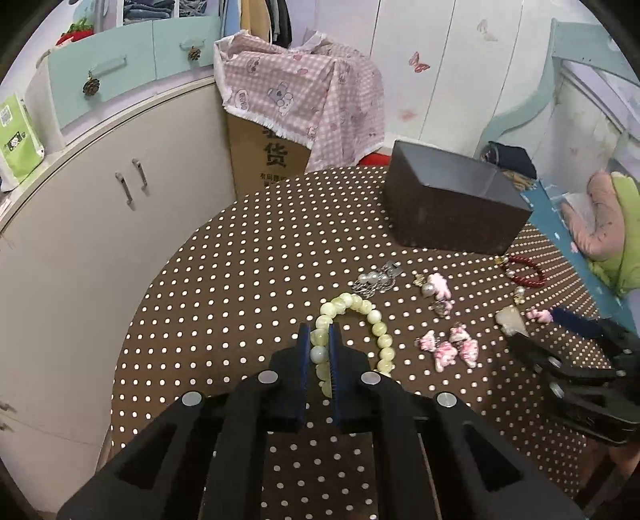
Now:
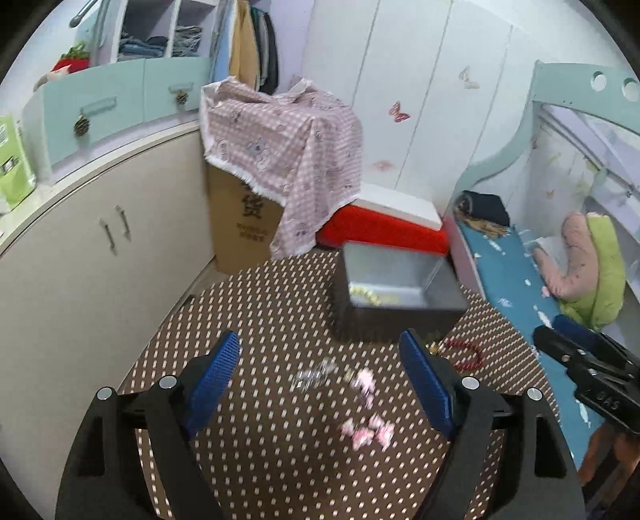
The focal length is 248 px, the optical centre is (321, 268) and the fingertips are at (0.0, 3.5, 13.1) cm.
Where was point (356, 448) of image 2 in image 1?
[439, 368]
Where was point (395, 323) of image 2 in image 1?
[464, 219]
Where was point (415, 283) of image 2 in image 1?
[475, 187]
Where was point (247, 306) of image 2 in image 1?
[289, 212]
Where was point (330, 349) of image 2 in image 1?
[392, 252]
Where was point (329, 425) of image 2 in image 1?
[405, 338]
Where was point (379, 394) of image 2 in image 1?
[455, 304]
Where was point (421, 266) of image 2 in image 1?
[476, 173]
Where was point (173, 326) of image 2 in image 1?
[198, 238]
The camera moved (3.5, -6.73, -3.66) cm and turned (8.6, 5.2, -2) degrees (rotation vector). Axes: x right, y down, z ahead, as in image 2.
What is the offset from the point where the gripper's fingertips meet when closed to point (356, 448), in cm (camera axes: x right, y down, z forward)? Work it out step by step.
In image 1: (439, 368)
Lens distortion: too large to triangulate
Depth ~ 18.0 cm
Right of the camera ~ 3.2 cm
Down from the camera ~ 16.3 cm
Offset = (right, down, depth) - fingertips = (3.2, 16.3, 18.0) - (0.0, 3.5, 13.1) = (3.2, 12.8, 4.9) cm
Would closing now pinch that exact spot? no
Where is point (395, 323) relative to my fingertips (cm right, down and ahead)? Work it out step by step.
In image 1: (464, 219)
Lens distortion: too large to triangulate
Depth ~ 24.7 cm
Right of the camera ~ 7.7 cm
Down from the camera ~ 5.8 cm
Offset = (right, down, depth) - fingertips = (7.7, 5.8, 24.7) - (0.0, 3.5, 13.1) = (7.7, 2.3, 11.6) cm
Would closing now pinch that exact spot? no
